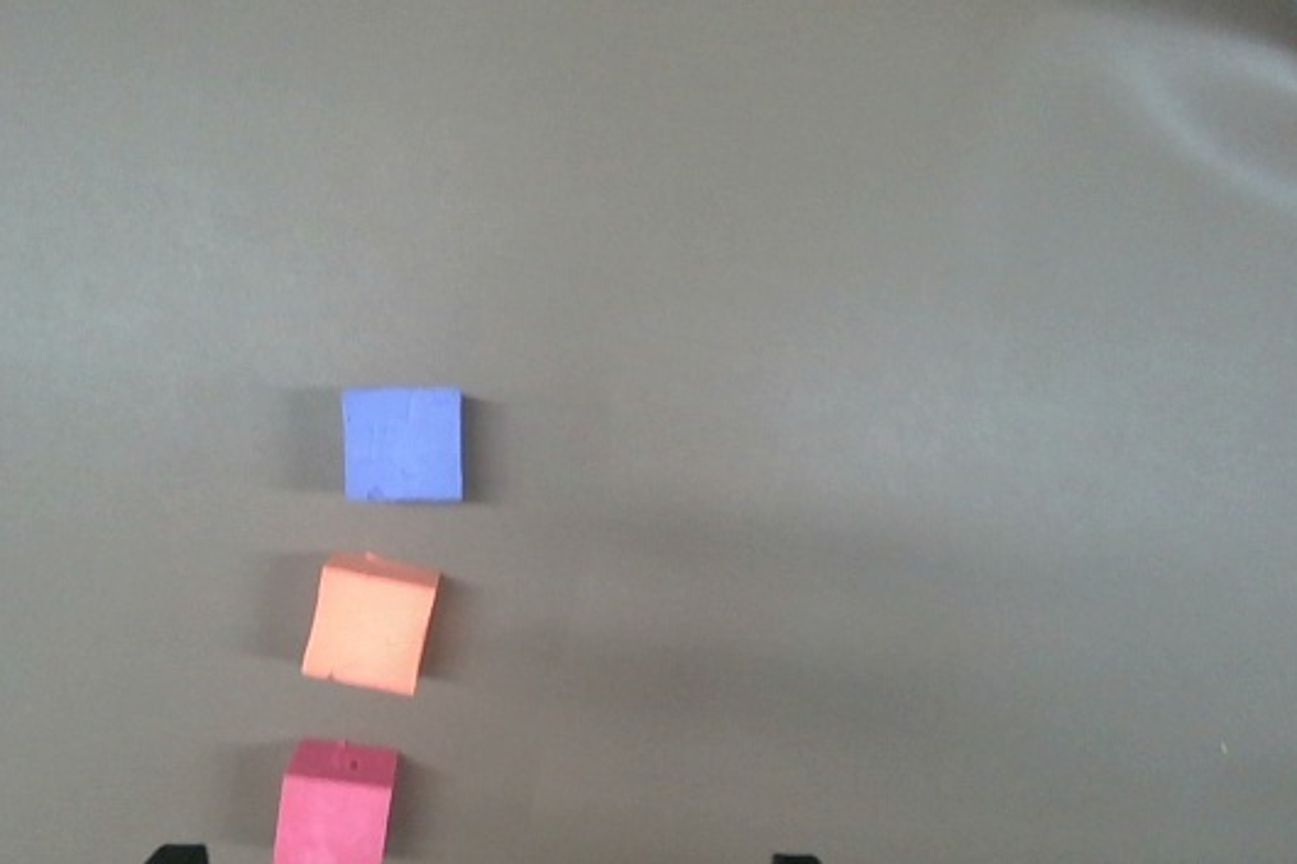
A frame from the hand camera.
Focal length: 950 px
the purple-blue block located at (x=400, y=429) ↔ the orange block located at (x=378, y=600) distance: 9.2 cm
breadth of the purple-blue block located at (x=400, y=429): 6.0 cm
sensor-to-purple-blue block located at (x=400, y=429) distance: 50.0 cm
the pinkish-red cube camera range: 52.6 cm
